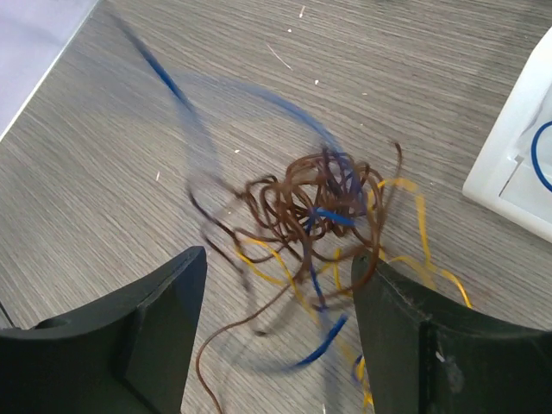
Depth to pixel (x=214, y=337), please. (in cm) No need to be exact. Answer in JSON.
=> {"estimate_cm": 23}
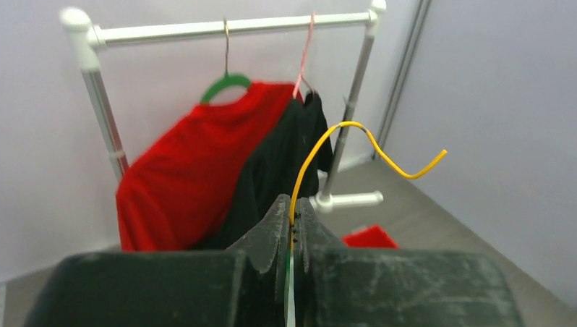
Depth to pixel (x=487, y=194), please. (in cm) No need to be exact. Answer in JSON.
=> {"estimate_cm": 87}
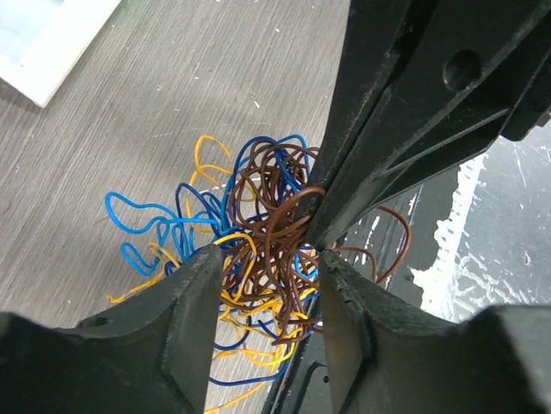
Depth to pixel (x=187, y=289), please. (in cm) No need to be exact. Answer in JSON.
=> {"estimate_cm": 10}
